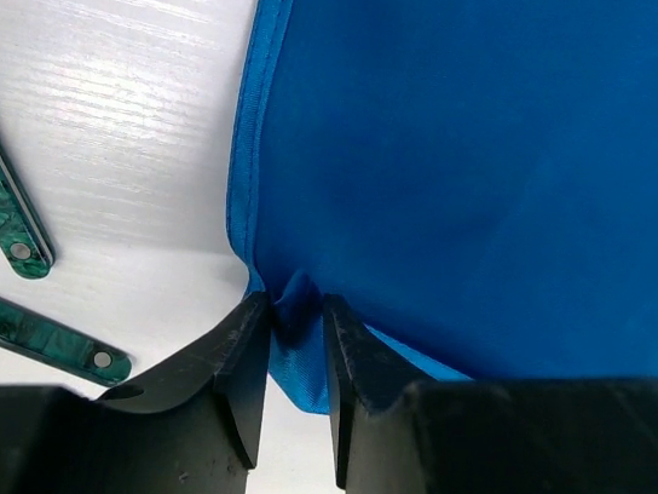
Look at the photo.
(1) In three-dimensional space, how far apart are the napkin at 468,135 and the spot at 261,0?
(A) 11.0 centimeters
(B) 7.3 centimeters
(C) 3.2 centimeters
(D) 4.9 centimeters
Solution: B
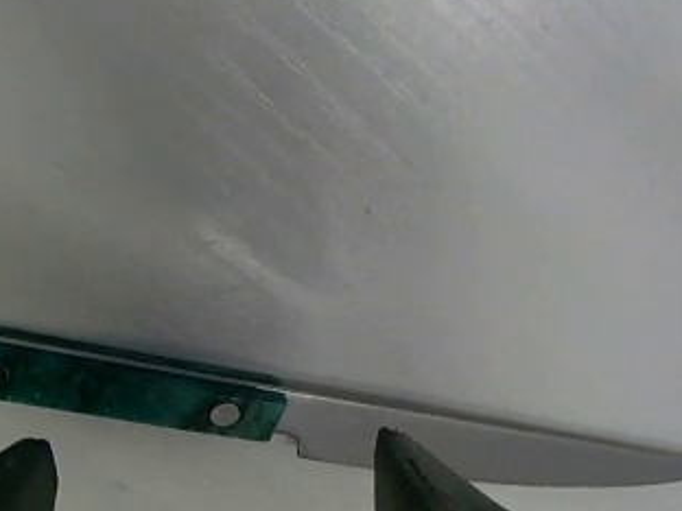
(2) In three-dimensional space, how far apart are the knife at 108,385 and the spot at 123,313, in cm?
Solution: 1.5 centimeters
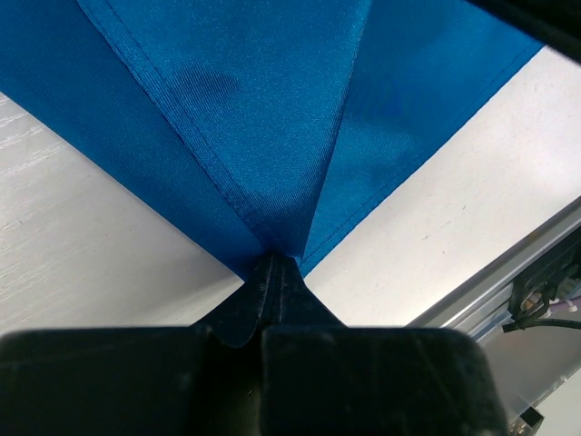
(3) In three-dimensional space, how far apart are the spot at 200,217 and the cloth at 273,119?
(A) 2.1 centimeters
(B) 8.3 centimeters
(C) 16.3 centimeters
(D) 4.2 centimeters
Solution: D
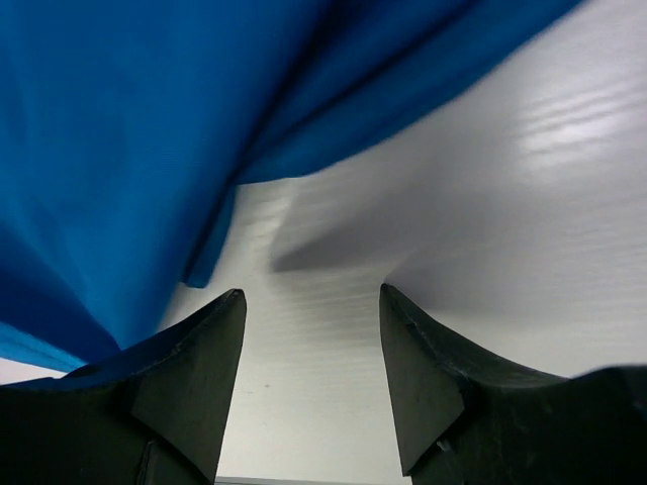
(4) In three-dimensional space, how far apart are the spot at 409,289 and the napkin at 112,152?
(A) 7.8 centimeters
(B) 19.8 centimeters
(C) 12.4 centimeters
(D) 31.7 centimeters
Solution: C
